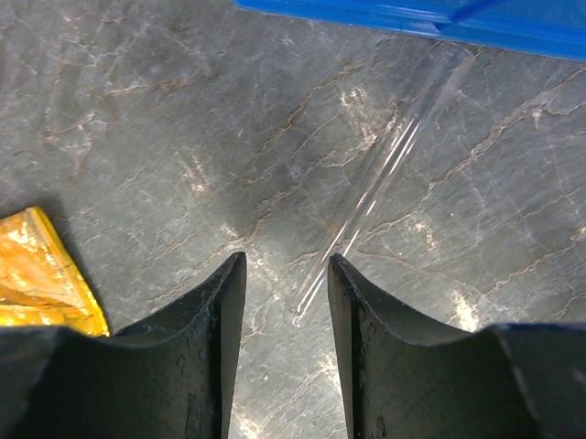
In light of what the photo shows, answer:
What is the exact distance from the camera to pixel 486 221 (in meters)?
0.176

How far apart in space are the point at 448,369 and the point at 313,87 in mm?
136

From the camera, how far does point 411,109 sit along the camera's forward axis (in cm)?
15.8

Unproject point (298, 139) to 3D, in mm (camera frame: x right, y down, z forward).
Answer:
(3, -37, 163)

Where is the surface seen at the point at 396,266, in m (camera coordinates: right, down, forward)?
(0.054, 0.024, 0.184)

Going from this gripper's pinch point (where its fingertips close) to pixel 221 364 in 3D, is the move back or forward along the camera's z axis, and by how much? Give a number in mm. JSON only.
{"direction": "back", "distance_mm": 59}

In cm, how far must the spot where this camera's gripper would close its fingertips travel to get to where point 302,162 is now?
4.8

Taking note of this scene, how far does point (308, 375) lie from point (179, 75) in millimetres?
173

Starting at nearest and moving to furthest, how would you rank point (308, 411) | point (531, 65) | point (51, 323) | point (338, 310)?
point (338, 310), point (531, 65), point (51, 323), point (308, 411)

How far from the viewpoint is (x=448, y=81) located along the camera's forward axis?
15.4 cm

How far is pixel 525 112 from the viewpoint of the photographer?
0.158m

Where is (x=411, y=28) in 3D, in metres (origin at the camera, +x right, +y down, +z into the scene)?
(0.048, -0.076, 0.141)

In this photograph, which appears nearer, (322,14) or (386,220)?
(322,14)

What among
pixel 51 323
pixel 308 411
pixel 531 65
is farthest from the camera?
pixel 308 411

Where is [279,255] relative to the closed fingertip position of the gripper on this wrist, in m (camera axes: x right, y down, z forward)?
(-0.004, 0.000, 0.033)

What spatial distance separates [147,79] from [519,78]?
6.34 inches

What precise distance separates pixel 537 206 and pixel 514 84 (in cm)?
6.0

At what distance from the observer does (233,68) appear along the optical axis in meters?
0.153

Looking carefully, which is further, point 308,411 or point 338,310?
point 308,411

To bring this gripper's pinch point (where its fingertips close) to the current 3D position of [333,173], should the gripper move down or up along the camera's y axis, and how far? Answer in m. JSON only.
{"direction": "up", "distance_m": 0.040}

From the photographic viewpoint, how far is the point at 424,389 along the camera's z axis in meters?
0.051

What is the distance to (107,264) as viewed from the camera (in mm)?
185

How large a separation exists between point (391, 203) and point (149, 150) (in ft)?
0.382

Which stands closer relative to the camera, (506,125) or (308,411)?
(506,125)

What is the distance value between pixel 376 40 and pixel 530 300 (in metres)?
0.156

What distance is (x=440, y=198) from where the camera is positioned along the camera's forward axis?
0.564ft

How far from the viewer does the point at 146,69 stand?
154 millimetres
